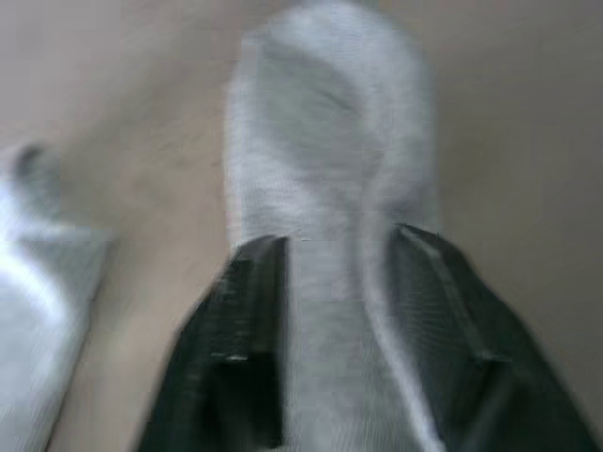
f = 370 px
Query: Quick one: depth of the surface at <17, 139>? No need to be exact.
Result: ~6 inches
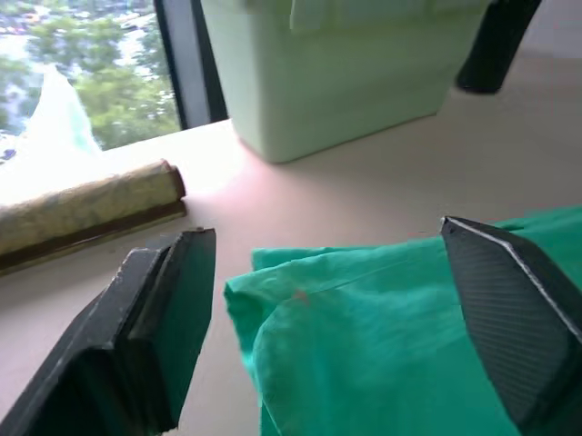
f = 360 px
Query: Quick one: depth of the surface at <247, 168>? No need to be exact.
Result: ~13 inches
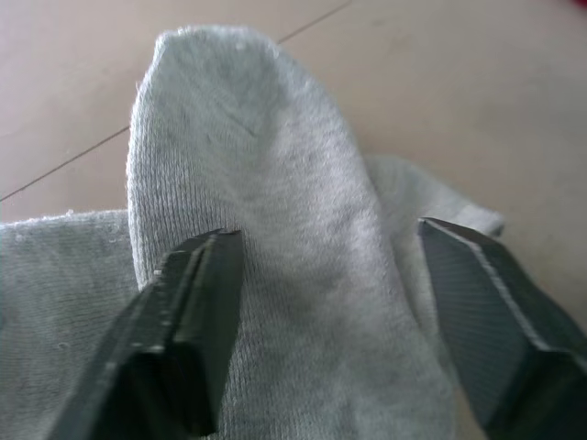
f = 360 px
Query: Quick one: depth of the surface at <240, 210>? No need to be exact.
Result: ~4 inches
